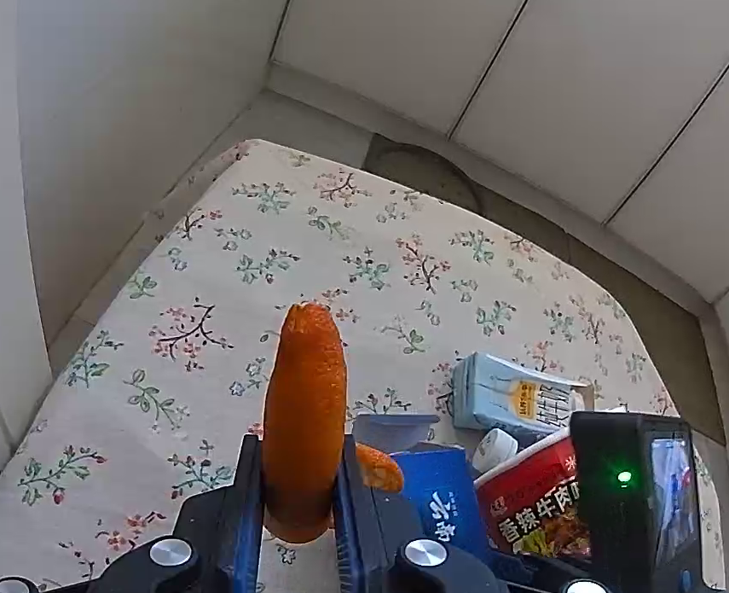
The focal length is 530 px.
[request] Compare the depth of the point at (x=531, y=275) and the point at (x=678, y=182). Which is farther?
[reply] point at (x=678, y=182)
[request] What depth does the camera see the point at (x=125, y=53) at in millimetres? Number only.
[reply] 437
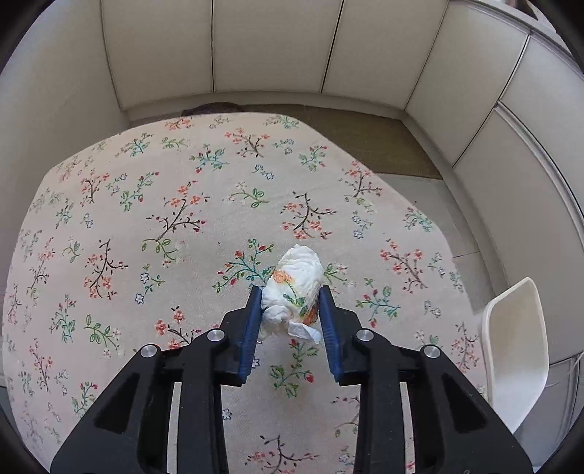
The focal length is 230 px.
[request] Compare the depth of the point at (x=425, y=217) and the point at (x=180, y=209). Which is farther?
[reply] point at (x=425, y=217)
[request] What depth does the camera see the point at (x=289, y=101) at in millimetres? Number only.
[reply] 765
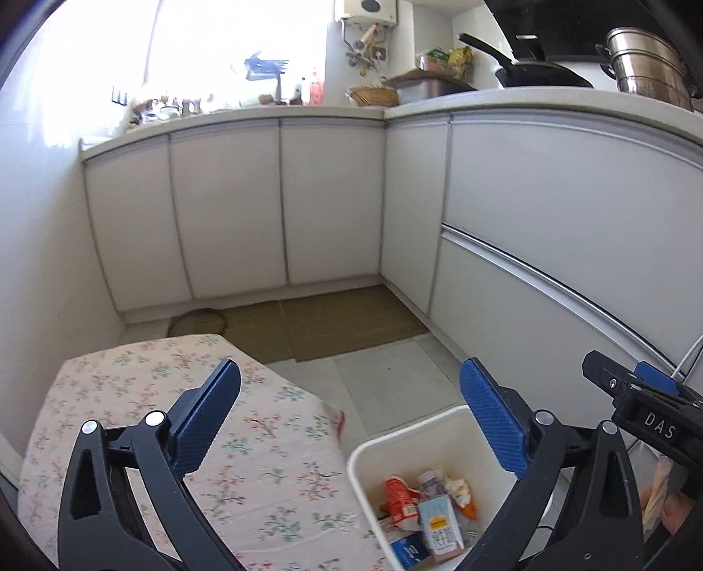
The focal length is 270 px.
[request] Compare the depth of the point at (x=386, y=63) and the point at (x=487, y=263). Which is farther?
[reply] point at (x=386, y=63)
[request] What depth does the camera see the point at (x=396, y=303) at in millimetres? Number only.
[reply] 1130
